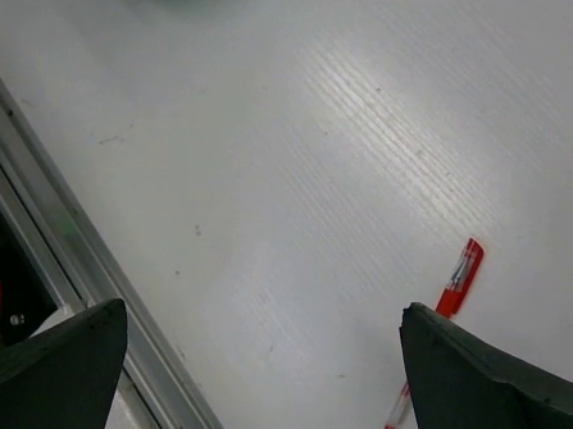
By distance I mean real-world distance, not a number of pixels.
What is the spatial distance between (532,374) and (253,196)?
32.0 centimetres

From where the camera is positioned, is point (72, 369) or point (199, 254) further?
point (199, 254)

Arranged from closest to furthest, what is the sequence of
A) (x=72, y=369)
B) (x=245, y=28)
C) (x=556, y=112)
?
(x=72, y=369)
(x=556, y=112)
(x=245, y=28)

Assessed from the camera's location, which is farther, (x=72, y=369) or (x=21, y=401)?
(x=72, y=369)

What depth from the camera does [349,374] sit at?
0.357 m

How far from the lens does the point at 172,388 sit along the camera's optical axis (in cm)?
41.6

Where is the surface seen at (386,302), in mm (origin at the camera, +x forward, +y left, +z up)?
(351, -70, -62)

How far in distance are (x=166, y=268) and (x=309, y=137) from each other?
16.4cm

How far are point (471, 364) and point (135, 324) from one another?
1.271ft

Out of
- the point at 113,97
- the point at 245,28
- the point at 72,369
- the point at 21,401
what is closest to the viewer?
the point at 21,401

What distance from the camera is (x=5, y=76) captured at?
0.522 m

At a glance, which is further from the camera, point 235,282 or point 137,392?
point 137,392

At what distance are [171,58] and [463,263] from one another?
0.962 ft

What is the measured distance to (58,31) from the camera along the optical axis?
1.627 feet

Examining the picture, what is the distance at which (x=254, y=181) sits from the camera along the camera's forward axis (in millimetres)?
399

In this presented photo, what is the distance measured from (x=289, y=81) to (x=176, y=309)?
8.14 inches

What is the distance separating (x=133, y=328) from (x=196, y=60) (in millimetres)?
237

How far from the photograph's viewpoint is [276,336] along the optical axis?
0.381 meters

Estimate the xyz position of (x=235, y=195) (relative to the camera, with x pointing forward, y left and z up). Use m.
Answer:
(0.405, 0.041, 0.015)

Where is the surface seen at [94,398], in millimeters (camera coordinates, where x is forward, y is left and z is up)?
(121, 48, -46)

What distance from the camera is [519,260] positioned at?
0.320m

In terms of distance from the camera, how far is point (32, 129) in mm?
501

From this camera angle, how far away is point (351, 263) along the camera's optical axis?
0.363 m
